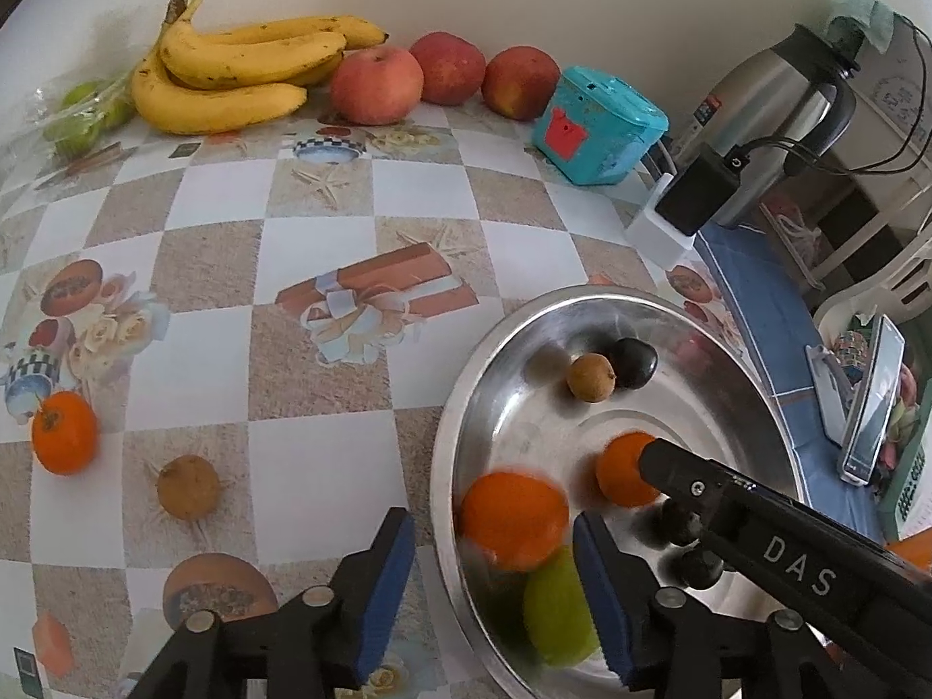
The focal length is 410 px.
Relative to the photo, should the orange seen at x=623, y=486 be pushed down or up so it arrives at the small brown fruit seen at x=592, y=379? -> up
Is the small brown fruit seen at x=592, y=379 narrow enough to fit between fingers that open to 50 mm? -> yes
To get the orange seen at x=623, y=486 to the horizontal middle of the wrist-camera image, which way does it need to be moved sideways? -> left
